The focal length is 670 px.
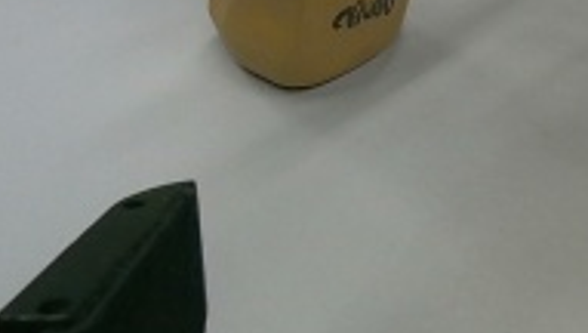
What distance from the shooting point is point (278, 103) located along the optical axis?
0.270 metres

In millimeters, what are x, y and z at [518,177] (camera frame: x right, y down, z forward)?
(85, 4, 243)

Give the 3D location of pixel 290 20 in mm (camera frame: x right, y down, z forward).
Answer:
(0, -53, 248)

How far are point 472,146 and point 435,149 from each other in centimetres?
1.5

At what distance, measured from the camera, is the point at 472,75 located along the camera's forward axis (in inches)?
11.04

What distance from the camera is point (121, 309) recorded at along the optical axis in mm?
76

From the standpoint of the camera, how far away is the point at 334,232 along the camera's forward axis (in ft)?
0.747

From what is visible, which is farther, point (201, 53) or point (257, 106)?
point (201, 53)

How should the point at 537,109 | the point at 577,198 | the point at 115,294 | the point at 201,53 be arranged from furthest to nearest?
the point at 201,53 > the point at 537,109 > the point at 577,198 > the point at 115,294

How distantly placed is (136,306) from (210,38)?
230mm

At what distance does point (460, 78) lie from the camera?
0.279 metres

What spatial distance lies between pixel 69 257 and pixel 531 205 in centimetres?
19.0

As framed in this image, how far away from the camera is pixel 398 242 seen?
0.737 feet

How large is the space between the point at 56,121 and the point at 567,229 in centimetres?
19.3

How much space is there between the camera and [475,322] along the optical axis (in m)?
0.204

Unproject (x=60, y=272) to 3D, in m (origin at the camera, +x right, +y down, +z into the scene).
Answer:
(-0.025, 0.012, 0.077)

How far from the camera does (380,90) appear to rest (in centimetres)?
27.5

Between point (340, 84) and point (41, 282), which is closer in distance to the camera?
point (41, 282)

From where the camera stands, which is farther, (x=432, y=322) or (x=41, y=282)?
(x=432, y=322)

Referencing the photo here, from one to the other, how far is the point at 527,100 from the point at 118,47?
173mm

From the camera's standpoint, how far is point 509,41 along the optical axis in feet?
0.971

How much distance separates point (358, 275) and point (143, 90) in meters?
0.119

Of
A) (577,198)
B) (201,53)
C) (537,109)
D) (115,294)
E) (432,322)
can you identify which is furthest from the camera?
(201,53)
